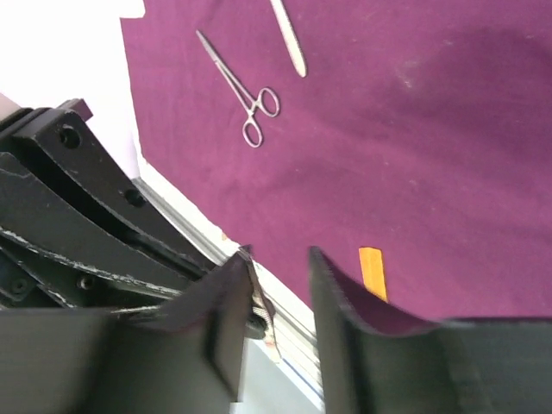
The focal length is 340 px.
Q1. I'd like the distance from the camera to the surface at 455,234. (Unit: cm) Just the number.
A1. 22.4

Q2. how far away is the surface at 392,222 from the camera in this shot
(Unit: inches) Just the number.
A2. 10.2

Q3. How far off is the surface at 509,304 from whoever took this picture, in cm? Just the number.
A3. 21.4

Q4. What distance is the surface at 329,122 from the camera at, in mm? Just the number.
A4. 270

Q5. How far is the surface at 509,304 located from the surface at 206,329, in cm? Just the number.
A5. 22.2

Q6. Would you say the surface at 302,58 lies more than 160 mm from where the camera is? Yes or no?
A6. Yes.

